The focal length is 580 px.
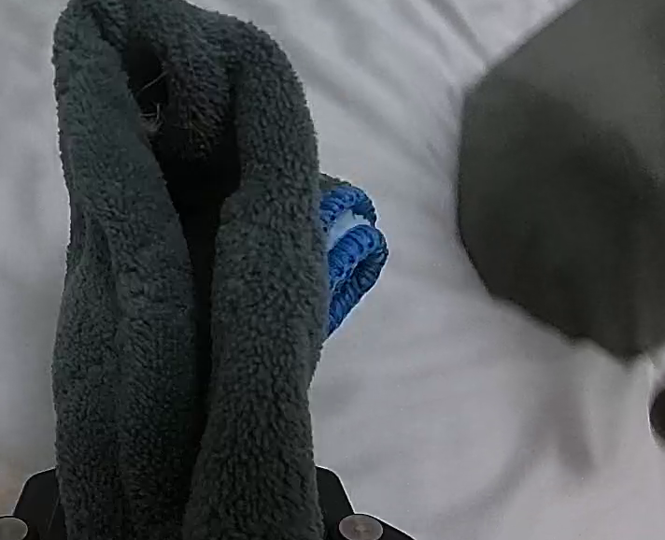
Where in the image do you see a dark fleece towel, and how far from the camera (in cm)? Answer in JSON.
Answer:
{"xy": [180, 310], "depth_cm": 7.0}

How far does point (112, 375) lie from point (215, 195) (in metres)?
0.033

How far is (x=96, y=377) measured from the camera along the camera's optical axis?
0.067m

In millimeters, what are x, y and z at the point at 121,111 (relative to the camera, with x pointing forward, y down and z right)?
(76, -23, -29)

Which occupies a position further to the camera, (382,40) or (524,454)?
(382,40)

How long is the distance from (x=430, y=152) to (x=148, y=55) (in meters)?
0.138

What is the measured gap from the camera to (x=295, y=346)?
7.1cm

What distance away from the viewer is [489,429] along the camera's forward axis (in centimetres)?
17.7

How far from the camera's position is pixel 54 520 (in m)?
0.071

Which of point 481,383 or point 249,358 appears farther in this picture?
point 481,383

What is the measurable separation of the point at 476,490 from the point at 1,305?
15.3 cm

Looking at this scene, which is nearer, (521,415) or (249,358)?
(249,358)

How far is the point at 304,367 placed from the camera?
7.2cm

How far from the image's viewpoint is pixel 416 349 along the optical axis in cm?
17.7

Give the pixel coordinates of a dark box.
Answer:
(638,158)

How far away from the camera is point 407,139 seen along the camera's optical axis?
20.3 cm

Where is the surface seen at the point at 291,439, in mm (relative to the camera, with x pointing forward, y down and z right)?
(66, 20, -4)

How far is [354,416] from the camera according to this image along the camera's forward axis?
16.4 cm

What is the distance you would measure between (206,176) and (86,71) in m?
0.024
